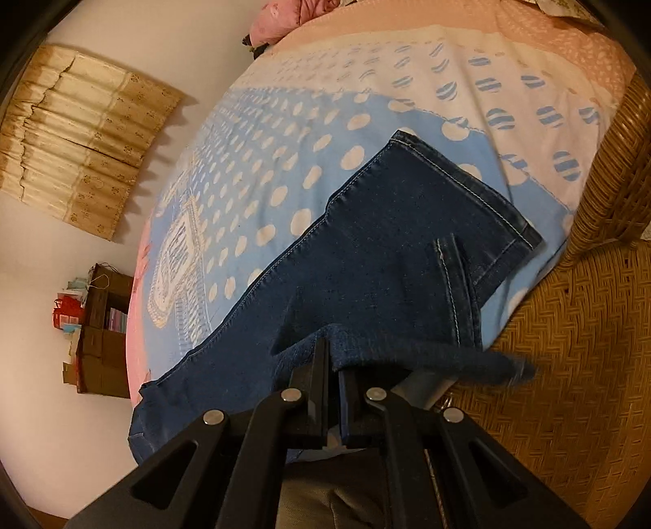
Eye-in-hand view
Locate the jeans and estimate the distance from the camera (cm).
(387, 252), 18.6 centimetres
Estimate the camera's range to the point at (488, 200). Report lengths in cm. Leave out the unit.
14.7
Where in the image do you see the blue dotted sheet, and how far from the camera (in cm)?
(265, 171), 35.4 centimetres
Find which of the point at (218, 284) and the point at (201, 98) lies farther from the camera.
point at (201, 98)
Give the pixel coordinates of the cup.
cup not found
